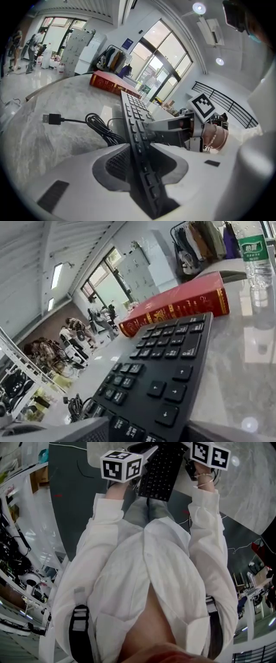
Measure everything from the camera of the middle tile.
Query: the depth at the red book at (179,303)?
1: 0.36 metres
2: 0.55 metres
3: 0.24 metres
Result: 3
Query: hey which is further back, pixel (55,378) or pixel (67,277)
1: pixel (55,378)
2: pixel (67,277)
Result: 2
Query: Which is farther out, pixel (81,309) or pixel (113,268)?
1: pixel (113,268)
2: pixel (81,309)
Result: 2
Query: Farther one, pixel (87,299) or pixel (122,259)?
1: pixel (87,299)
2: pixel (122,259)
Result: 1
